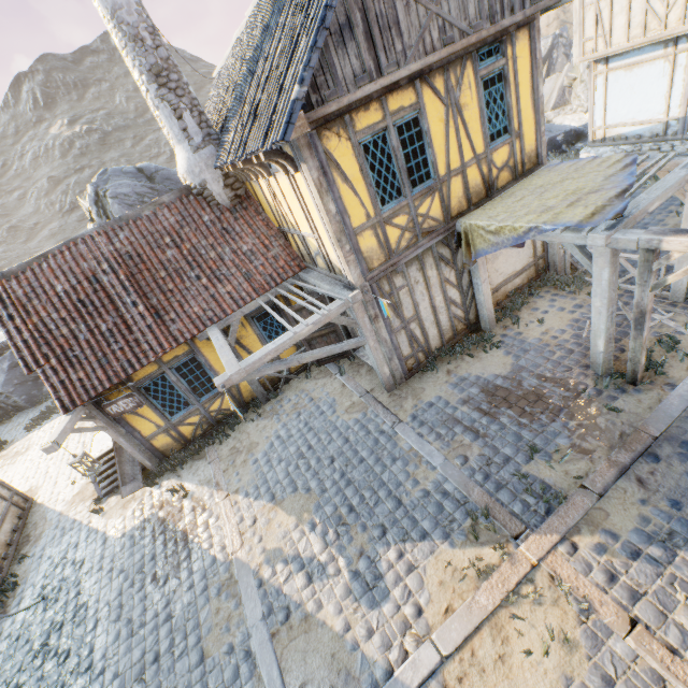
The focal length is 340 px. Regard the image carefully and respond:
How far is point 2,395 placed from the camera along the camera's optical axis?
56.3ft

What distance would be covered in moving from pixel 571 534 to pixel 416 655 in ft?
8.95

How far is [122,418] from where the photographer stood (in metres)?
8.67

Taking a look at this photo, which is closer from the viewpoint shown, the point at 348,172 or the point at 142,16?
the point at 348,172

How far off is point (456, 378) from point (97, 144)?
87.9 metres

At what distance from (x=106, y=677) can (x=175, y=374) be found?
5.80m

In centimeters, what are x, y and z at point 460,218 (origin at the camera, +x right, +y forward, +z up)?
(257, 758, 276)

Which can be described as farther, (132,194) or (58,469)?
(132,194)

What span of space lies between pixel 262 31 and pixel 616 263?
8.51m

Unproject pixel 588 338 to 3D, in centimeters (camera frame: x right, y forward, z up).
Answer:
(542, 762, 13)

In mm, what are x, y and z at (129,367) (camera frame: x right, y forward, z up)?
(-5031, 8070, -542)

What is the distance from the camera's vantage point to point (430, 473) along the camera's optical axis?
6527 mm

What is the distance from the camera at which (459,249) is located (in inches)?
318

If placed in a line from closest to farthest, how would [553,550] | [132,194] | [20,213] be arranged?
[553,550]
[132,194]
[20,213]

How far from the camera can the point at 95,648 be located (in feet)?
20.7

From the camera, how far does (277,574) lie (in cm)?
612

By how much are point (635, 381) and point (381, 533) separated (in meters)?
5.37

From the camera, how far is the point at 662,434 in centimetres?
555

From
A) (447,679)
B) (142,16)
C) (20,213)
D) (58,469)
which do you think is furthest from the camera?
(20,213)

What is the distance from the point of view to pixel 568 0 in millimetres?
6598

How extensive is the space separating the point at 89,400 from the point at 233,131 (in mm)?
7050

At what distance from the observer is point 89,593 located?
287 inches

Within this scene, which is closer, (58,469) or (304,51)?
(304,51)
